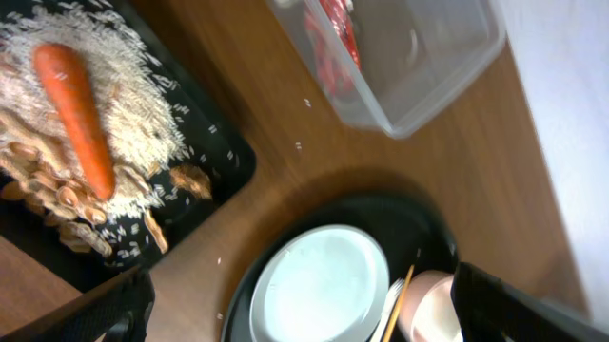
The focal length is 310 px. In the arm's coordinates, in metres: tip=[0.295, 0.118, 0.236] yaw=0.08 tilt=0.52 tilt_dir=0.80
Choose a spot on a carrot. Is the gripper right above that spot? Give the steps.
Carrot: at (60, 67)
Going straight down, the gripper lands at: (210, 177)
Gap right in the picture ≈ -0.112 m
Gap up in the picture ≈ 0.094 m
Picture right, in the arm's axes = (cos(yaw), sin(yaw)) = (cos(0.08), sin(0.08)) = (0.997, 0.080)
Picture up, in the arm's axes = (-sin(yaw), cos(yaw)) = (-0.080, 0.997)
Move = gap right * picture right + gap up * picture up = -0.112 * (0.997, 0.080) + 0.094 * (-0.080, 0.997) = (-0.119, 0.085) m
Goal = tip + move = (0.295, 0.118) + (-0.119, 0.085) = (0.176, 0.203) m
Length of the move = sqrt((-0.119)^2 + 0.085^2) = 0.146 m
Lined up (within 0.02 m)? 0.146 >= 0.02, so no
